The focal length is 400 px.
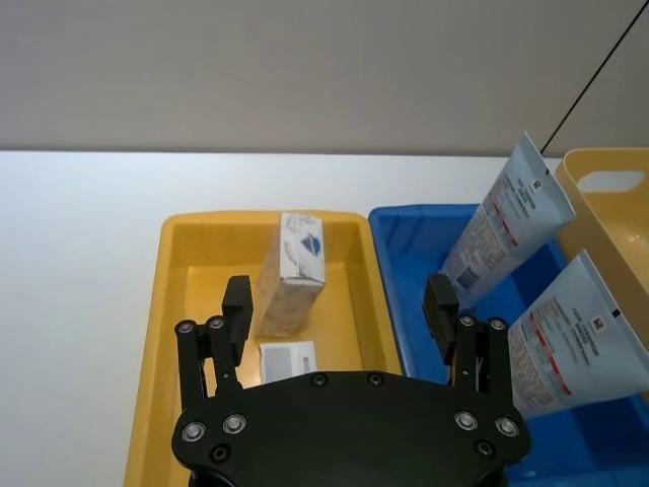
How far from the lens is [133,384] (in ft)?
1.078

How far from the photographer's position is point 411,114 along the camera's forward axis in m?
0.469

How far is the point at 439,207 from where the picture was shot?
0.390 metres

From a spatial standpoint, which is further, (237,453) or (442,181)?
(442,181)

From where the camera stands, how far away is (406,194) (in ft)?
1.632

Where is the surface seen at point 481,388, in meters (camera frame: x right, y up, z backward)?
(0.055, -0.050, -0.139)

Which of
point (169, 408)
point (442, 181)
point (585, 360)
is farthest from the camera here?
point (442, 181)

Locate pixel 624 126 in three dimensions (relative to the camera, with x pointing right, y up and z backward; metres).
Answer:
(0.421, 0.165, -0.554)

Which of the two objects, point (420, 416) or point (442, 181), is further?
point (442, 181)

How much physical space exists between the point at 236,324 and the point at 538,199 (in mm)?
217

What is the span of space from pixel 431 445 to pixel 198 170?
16.47 inches

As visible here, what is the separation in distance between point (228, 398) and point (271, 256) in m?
0.214

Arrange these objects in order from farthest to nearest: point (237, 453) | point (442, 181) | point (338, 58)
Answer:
point (442, 181)
point (338, 58)
point (237, 453)

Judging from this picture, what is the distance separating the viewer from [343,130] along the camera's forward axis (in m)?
0.473

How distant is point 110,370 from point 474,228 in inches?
13.04

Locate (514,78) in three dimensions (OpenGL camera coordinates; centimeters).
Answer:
(21.8, 18.9, -45.3)

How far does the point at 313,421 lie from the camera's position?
11.2cm

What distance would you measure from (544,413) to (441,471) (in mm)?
214

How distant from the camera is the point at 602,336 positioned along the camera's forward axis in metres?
0.218

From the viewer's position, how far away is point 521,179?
0.903 feet

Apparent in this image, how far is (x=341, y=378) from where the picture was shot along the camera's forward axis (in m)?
0.126

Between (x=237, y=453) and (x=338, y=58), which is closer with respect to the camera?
(x=237, y=453)

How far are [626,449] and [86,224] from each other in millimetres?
525
